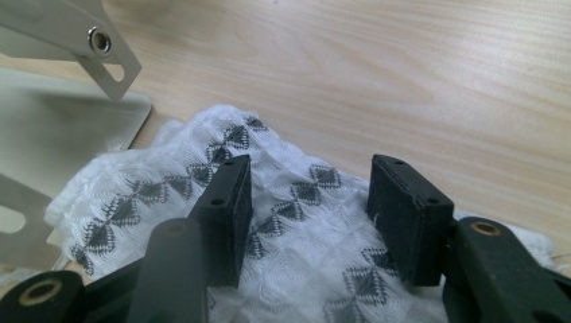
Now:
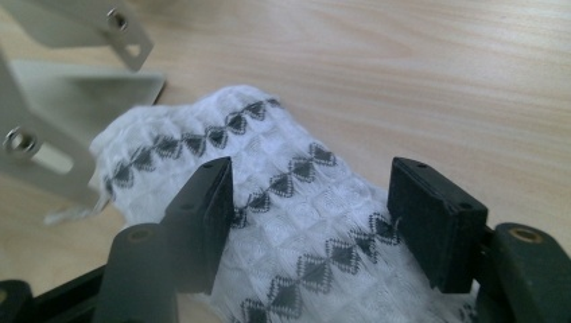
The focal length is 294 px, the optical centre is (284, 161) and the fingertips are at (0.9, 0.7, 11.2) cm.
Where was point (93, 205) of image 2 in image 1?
[52, 268]
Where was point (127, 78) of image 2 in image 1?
[107, 99]
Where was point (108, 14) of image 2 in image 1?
[89, 32]
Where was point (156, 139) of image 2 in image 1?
[136, 185]
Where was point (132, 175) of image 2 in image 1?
[112, 234]
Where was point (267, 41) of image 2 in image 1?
[272, 69]
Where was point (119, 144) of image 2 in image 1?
[85, 202]
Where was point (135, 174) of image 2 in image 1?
[115, 232]
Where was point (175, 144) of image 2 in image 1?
[159, 187]
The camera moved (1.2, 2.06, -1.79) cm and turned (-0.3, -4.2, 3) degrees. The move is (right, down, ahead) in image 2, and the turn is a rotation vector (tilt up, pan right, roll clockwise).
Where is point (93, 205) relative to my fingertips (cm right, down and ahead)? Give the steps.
In image 1: (52, 268)
Lens distortion: small
With the camera's turn undone = (52, 268) rotated by (0.3, 4.2, -3) degrees = (91, 272)
Parallax in y = 272 - 205 = 67 px
Pixels from centre = 272 - 161 = 111 px
Depth = (focal length * move down - pixels from centre * move ahead) / parallax = (294 * 2.06 - 111 * (-1.79)) / 67 = (605.64 - (-198.69)) / 67 = 804.33 / 67 = 12.0 cm
Right of the camera = (x - centre x) * depth / focal length = (93 - 284) * 12.0 / 294 = -7.8 cm
Down from the camera = (y - centre y) * depth / focal length = (205 - 161) * 12.0 / 294 = 1.8 cm
From the fingertips = (right, down, depth) - fingertips = (-7.8, 1.8, 12.0) - (0.9, 0.7, 11.2) = (-8.7, 1.1, 0.8) cm
If I closed now, would that point be between the fingertips? no
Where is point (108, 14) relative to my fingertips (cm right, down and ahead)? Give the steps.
In image 1: (89, 32)
Lens distortion: small
With the camera's turn undone = (89, 32) rotated by (0.3, 4.2, -3) degrees = (112, 45)
Parallax in y = 45 - 14 = 31 px
Pixels from centre = 45 - 161 = -116 px
Depth = (focal length * move down - pixels from centre * move ahead) / parallax = (294 * 2.06 - (-116) * (-1.79)) / 31 = (605.64 - 207.64) / 31 = 398 / 31 = 12.8 cm
Right of the camera ≈ -7.8 cm
Down from the camera ≈ -6.5 cm
From the fingertips = (right, down, depth) - fingertips = (-7.8, -6.5, 12.8) - (0.9, 0.7, 11.2) = (-8.7, -7.2, 1.6) cm
If I closed now, would that point be between the fingertips? no
